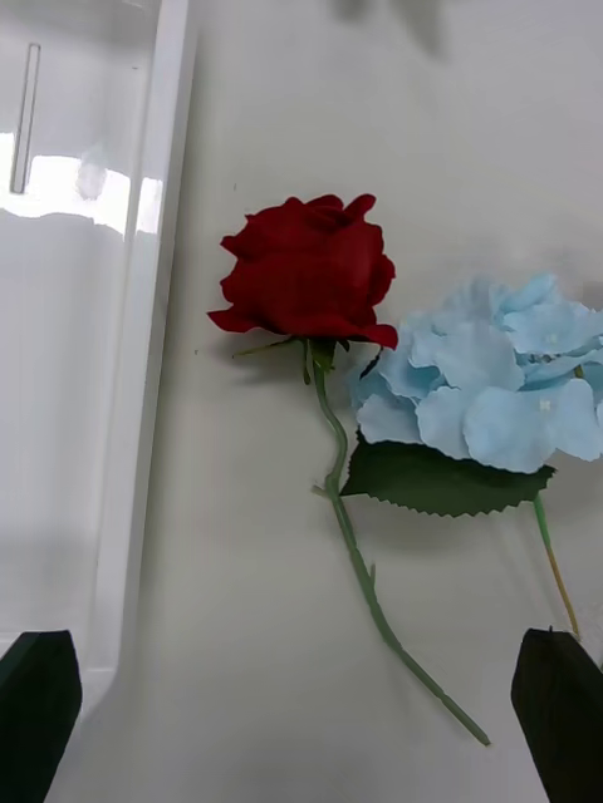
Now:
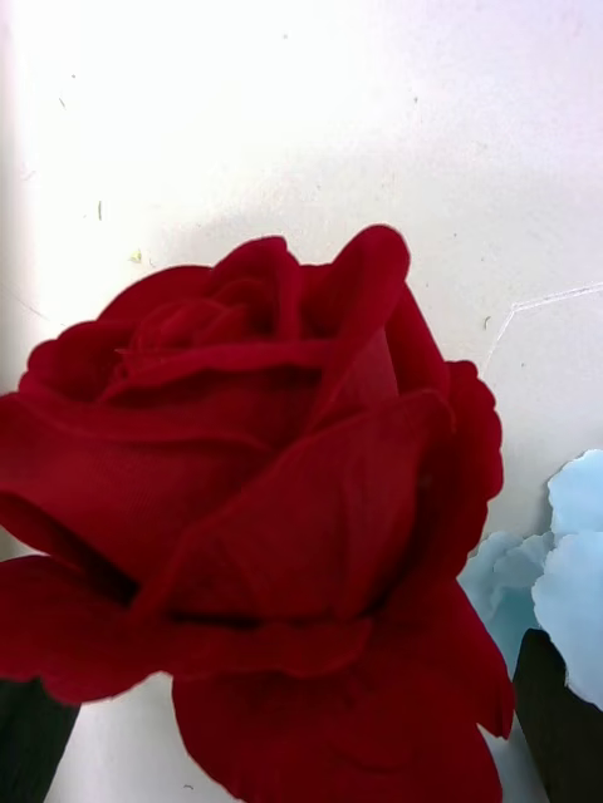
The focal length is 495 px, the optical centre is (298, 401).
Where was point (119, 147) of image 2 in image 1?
[249, 162]
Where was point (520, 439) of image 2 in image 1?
[399, 311]
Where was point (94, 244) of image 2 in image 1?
[232, 198]
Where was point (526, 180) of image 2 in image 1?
[405, 209]
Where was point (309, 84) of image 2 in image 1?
[327, 157]
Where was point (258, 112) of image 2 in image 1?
[306, 162]
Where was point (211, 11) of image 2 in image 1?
[293, 122]
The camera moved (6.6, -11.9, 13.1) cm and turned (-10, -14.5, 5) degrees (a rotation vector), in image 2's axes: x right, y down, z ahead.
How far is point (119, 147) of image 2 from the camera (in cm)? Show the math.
Same point in image 1: (249, 162)
Lens distortion: small
Without the rotation = (249, 162) rotated by (10, 14.5, -5) degrees = (350, 44)
Parallax in x = 350 - 119 = 231 px
Pixels from centre = 350 - 298 = 52 px
Depth = (focal length * move right - pixels from centre * move ahead) / parallax = (495 * 6.6 - 52 * 13.1) / 231 = (3267 - 681.2) / 231 = 2585.8 / 231 = 11.2 cm
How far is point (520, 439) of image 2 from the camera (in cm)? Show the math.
Same point in image 1: (399, 311)
Lens distortion: small
Without the rotation = (399, 311) rotated by (10, 14.5, -5) degrees = (536, 189)
Parallax in y = 189 - 439 = -250 px
Pixels from centre = 189 - 401 = -212 px
Depth = (focal length * move down - pixels from centre * move ahead) / parallax = (495 * (-11.9) - (-212) * 13.1) / (-250) = (-5890.5 - (-2777.2)) / (-250) = -3113.3 / (-250) = 12.5 cm
